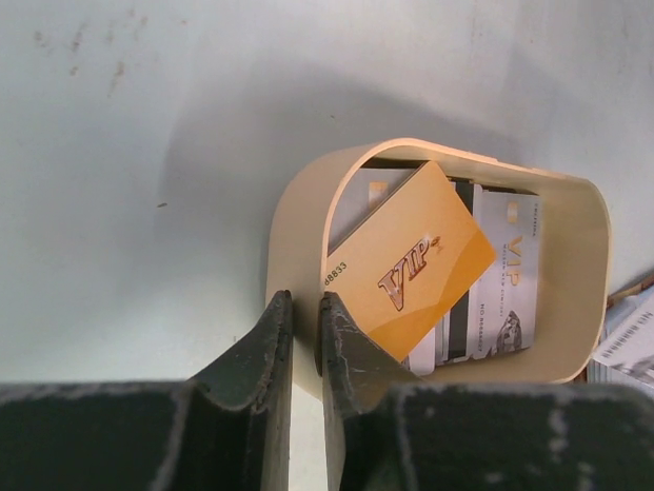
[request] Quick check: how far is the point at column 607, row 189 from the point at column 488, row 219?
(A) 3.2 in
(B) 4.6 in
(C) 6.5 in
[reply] C
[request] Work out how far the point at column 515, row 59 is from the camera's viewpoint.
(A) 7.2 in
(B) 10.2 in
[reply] B
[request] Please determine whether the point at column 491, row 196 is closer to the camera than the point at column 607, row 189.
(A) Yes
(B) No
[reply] A
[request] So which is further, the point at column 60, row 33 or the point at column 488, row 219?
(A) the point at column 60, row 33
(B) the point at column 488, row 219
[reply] B
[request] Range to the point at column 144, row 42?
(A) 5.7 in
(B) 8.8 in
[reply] A
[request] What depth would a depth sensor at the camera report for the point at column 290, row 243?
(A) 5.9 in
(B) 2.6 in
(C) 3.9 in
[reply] A
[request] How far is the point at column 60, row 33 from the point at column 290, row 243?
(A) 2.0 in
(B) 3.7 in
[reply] B
